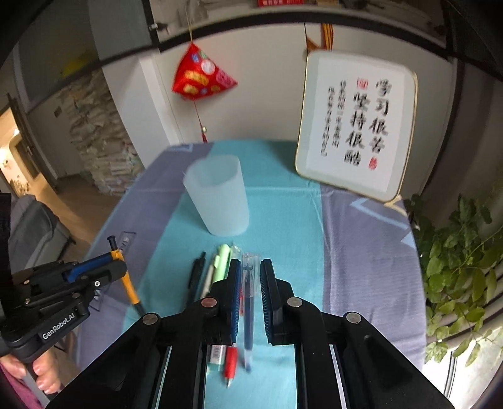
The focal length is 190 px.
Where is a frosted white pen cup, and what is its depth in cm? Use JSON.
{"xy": [217, 197], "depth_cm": 22.1}
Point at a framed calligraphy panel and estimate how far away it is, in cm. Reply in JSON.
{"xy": [354, 123], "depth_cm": 25.2}
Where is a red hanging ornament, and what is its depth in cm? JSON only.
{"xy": [200, 75], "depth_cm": 42.7}
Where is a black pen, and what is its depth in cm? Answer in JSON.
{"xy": [196, 272], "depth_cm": 24.4}
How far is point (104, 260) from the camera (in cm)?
14.7
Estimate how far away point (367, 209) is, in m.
0.270
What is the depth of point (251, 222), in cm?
29.1
